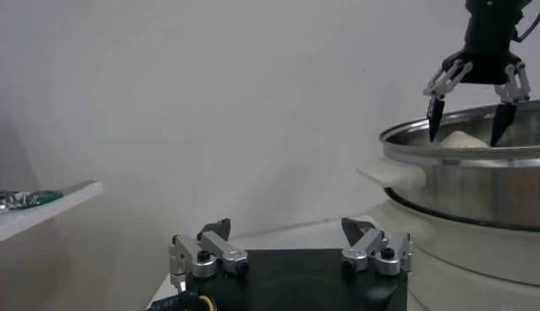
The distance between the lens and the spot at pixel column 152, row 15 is 579 millimetres.
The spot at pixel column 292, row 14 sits 574 millimetres from the camera.
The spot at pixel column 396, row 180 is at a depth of 288 millimetres.
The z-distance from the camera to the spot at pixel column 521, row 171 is 223 millimetres.
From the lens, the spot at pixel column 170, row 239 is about 686 millimetres away.
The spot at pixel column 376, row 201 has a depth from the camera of 652 millimetres.
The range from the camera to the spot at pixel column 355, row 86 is 602 millimetres.
